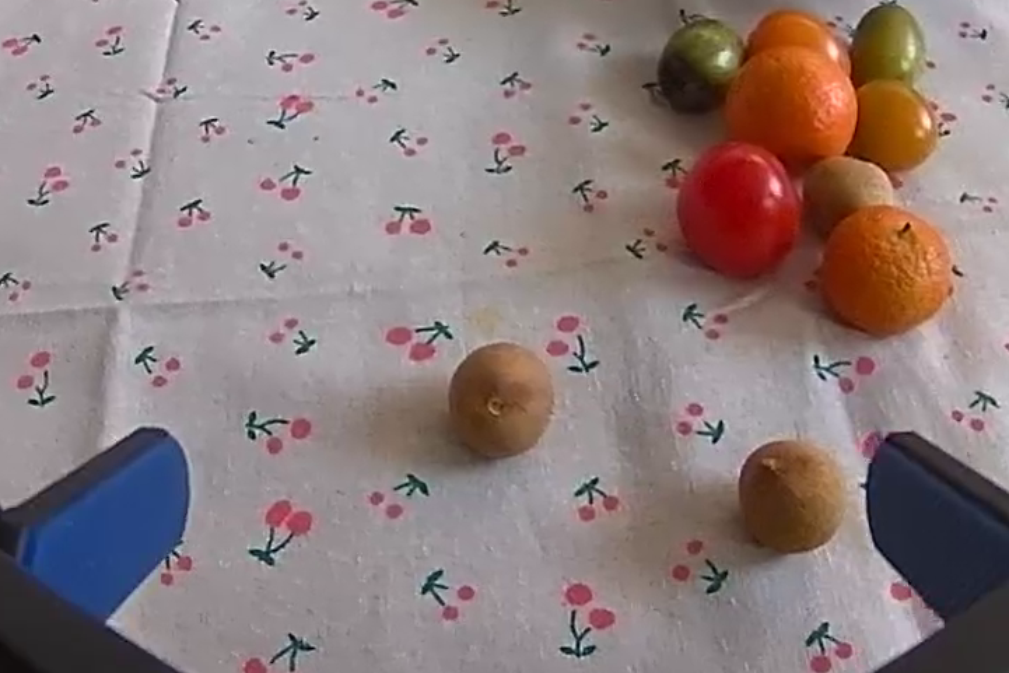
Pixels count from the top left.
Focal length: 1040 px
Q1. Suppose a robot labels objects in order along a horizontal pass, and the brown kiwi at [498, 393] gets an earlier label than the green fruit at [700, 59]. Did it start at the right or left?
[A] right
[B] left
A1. B

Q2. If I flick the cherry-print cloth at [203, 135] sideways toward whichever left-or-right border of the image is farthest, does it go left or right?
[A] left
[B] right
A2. B

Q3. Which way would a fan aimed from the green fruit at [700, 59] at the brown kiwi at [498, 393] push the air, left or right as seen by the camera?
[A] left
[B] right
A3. A

